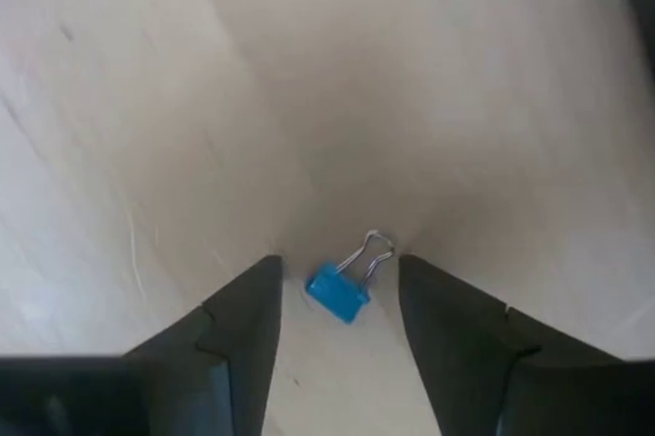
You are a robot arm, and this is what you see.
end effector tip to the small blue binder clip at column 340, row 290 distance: 1cm.
